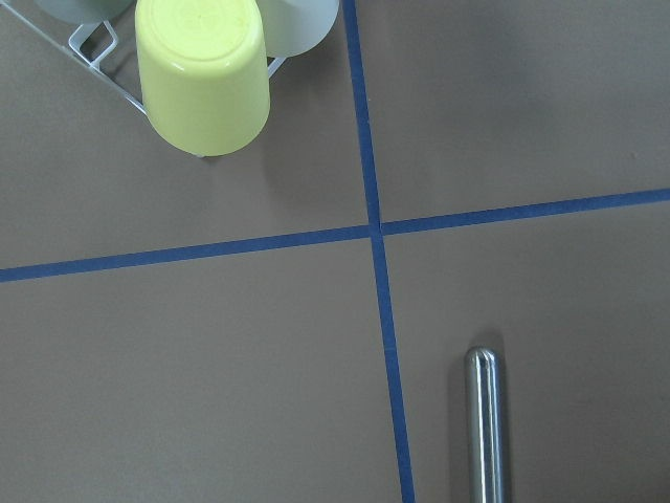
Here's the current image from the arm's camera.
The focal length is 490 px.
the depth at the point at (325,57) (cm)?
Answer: 37.5cm.
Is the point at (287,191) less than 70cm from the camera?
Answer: Yes.
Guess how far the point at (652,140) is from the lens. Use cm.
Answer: 37.4cm.
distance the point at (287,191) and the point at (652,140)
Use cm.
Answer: 28.4cm.
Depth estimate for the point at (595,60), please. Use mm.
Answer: 373mm.
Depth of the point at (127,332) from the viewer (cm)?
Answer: 37.9cm.
